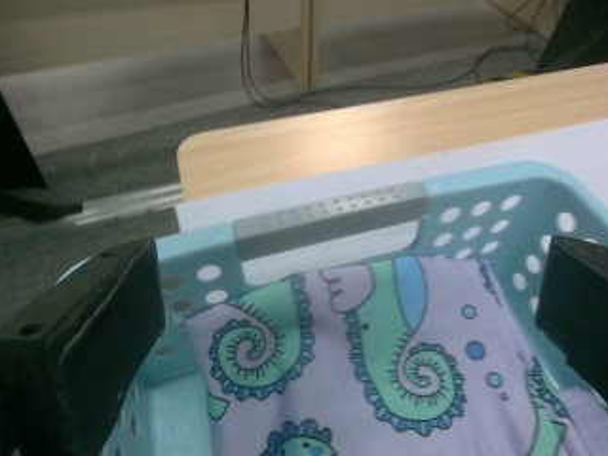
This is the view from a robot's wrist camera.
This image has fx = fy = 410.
> If we moved the basket located at column 487, row 213 instead of the camera, which way sideways would it need to go to be horizontally centred in the photo?
Left.
> For reaching the cloth located at column 367, row 360, does the grey handle go up or down in the picture?
Down.
> The basket located at column 487, row 213 doesn't move. Which way, right or left, does the cloth located at column 367, row 360 need to travel in the image to reach it?
Right.
> How far should the grey handle located at column 303, row 225 move left/right, up/down and forward/back, in the camera's frame, to reach where the basket located at column 487, row 213 is?
Right 0.083 m, up 0.005 m, forward 0.026 m.
